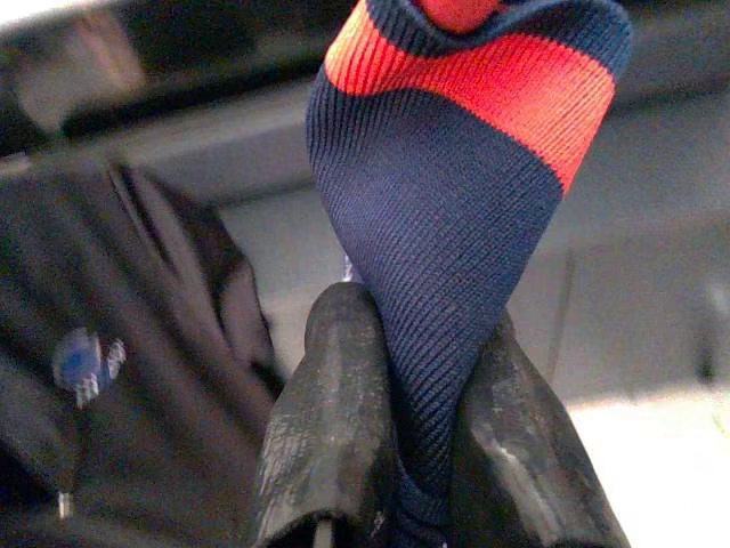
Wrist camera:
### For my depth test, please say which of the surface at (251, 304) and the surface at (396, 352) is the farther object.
The surface at (251, 304) is more distant.

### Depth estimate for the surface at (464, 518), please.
Somewhere near 6.0 cm.

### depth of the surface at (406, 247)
Looks like 6.8 cm.

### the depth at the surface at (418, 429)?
Somewhere near 6.5 cm.

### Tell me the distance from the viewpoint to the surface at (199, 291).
The camera is 36.1 cm from the surface at (199, 291).

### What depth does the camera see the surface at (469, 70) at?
The camera is 6.7 cm from the surface at (469, 70).

